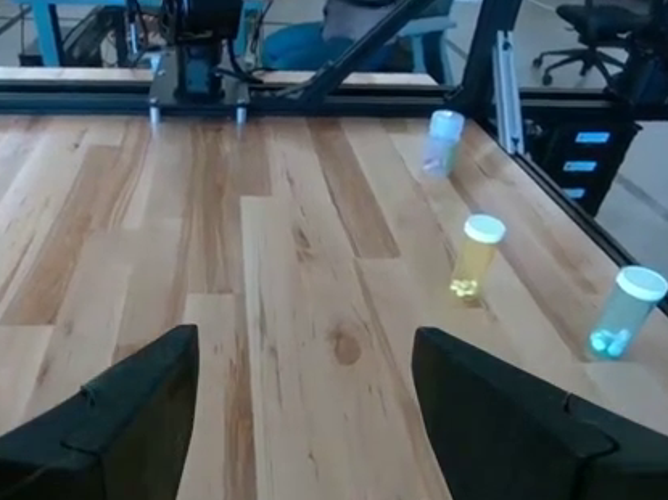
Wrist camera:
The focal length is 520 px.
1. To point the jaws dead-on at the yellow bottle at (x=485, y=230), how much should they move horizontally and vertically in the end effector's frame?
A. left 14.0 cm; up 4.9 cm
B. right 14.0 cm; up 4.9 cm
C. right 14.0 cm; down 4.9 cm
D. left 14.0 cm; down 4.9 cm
C
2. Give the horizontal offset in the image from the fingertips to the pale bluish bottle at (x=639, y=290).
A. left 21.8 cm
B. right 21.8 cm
B
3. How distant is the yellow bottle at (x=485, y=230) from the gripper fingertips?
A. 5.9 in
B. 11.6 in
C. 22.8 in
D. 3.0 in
B
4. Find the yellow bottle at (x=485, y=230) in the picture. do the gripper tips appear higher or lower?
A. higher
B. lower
B
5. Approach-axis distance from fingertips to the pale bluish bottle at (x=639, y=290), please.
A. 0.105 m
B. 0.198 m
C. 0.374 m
B
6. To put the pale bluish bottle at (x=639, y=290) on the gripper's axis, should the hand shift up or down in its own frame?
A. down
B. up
A
